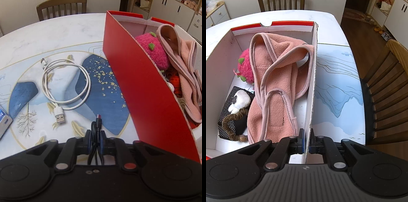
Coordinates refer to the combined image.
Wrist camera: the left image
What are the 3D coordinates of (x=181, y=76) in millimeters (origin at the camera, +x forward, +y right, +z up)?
(178, 153, 48)

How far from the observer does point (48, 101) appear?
187 mm

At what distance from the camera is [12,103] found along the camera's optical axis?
179 mm

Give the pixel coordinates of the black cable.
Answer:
(96, 132)

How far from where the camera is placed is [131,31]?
22.4 centimetres

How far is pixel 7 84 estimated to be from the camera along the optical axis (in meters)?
0.20

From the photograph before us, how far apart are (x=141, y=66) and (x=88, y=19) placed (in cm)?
40.3

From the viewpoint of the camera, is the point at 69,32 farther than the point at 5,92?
Yes

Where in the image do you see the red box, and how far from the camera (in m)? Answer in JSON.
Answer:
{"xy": [145, 87], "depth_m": 0.120}

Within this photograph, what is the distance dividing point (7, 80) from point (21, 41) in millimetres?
195

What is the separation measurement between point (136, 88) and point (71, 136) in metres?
0.11

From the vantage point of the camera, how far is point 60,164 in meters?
0.06

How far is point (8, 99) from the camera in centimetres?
18.2

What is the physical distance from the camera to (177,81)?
0.627 ft

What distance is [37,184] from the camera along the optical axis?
3.8 cm

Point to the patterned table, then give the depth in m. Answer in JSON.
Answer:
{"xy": [21, 47], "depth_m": 0.275}

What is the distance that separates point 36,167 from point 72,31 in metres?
0.38

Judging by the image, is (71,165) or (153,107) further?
(153,107)

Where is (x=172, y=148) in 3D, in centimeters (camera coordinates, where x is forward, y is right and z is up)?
(8.8, 6.8, -4.4)

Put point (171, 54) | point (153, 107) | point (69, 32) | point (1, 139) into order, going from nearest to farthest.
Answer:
point (153, 107)
point (1, 139)
point (171, 54)
point (69, 32)

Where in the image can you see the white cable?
(66, 84)
